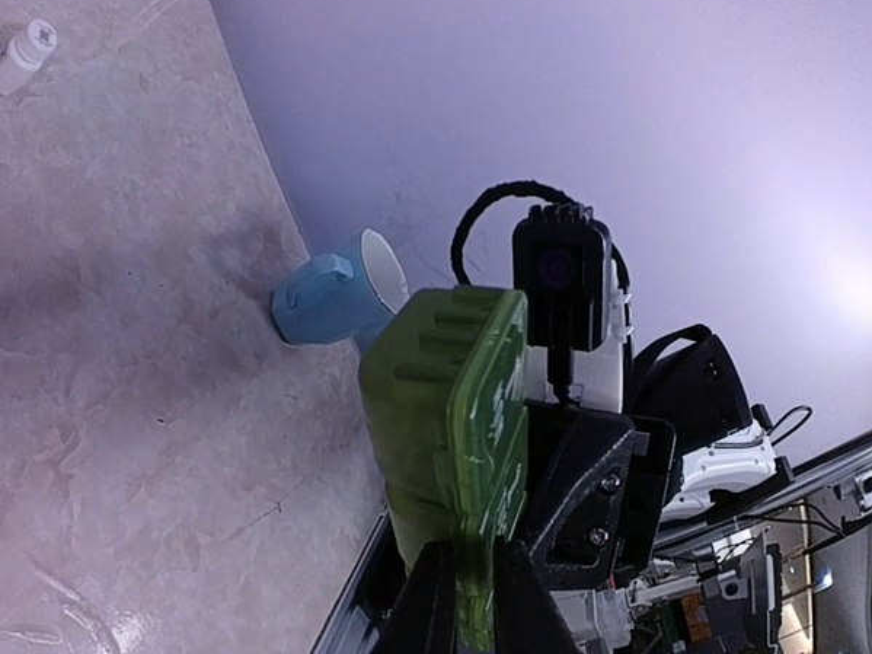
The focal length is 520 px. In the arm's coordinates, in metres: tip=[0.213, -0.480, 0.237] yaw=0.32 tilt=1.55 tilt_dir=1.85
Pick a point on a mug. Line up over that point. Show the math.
Mug: at (344, 293)
Spot straight below the gripper: (473, 560)
Gap right in the picture ≈ 0.045 m (measured in the arm's xy plane; from this camera angle, the point appears left of the landing spot)
Gap up in the picture ≈ 0.307 m
Picture right, in the arm's axes = (cos(yaw), sin(yaw)) = (cos(0.32), sin(0.32)) = (0.949, 0.315)
Picture up, in the arm's axes = (-sin(yaw), cos(yaw)) = (-0.315, 0.949)
Move = gap right × picture right + gap up × picture up = 0.045 × (0.949, 0.315) + 0.307 × (-0.315, 0.949) = (-0.054, 0.306) m
Target = tip + move = (0.213, -0.480) + (-0.054, 0.306) = (0.159, -0.174) m
Length of the move = √((-0.054)² + 0.306²) = 0.311 m
Already lined up (within 0.02 m)? 0.311 ≥ 0.02, so no
